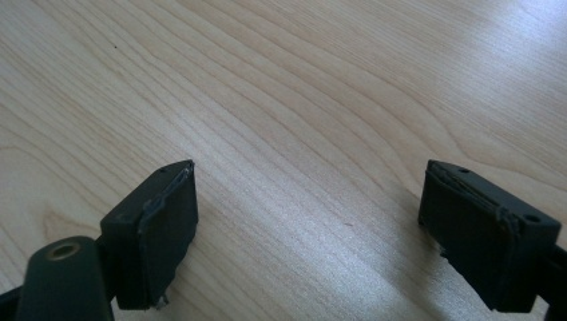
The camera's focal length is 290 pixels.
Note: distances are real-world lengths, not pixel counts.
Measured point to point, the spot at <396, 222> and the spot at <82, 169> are 0.12 metres apart.
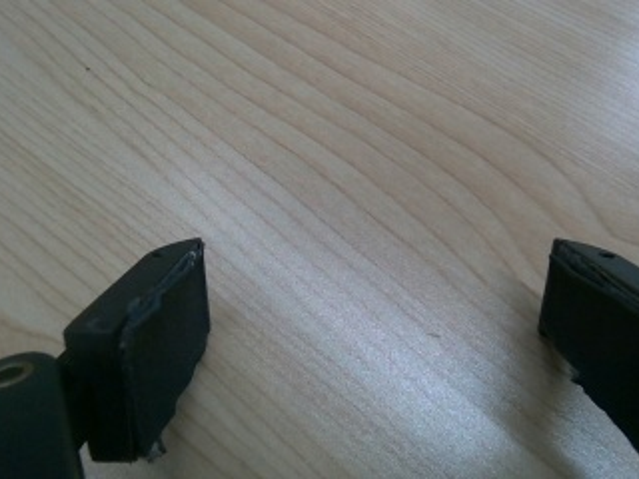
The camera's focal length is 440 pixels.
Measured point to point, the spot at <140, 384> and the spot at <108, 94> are 0.11 metres apart.
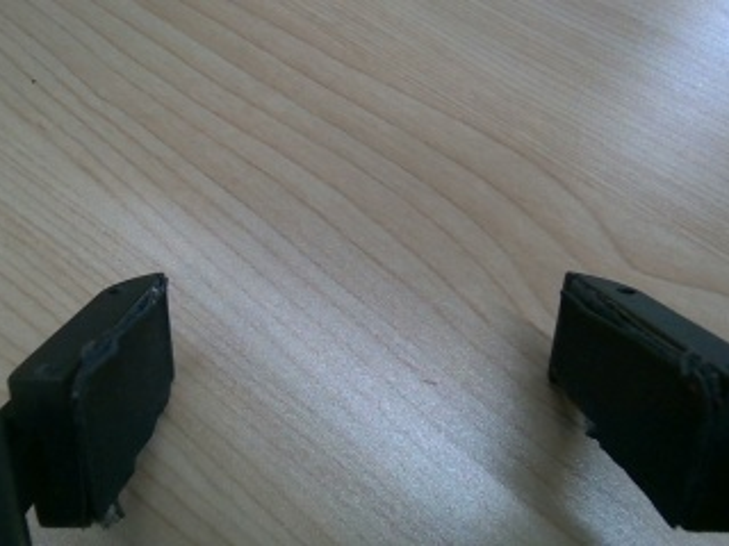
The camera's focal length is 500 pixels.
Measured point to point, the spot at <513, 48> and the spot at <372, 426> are 0.12 metres apart.
